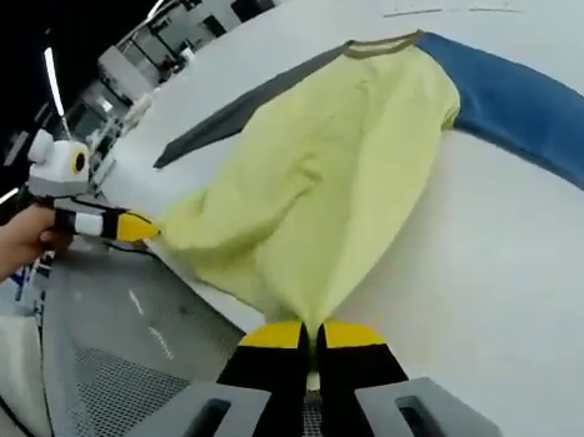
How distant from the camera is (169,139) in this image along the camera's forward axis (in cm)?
61.6

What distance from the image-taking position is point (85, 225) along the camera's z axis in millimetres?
225

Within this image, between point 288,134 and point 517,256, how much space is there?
0.27m

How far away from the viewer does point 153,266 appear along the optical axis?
1.150 feet

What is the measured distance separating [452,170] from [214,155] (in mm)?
347

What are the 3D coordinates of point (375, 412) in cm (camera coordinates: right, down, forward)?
(1.9, 4.8, 4.9)

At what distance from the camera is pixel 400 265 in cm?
17.3

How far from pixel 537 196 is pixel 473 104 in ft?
0.37

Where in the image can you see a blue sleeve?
(568, 136)

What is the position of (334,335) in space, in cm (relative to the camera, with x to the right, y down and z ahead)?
(1.5, 4.4, 9.2)

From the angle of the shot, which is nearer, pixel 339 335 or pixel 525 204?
pixel 339 335

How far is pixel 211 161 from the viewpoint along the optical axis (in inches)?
15.98

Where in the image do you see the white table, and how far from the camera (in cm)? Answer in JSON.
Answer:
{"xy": [517, 316], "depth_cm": 11.0}

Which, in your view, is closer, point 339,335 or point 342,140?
point 339,335

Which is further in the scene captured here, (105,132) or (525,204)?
(105,132)

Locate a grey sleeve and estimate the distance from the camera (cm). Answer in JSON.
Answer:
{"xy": [235, 109], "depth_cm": 46.0}

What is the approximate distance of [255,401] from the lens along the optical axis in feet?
0.19

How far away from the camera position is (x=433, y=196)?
183 millimetres

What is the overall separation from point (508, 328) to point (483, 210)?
0.09 metres

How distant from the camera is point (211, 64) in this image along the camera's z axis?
873 mm
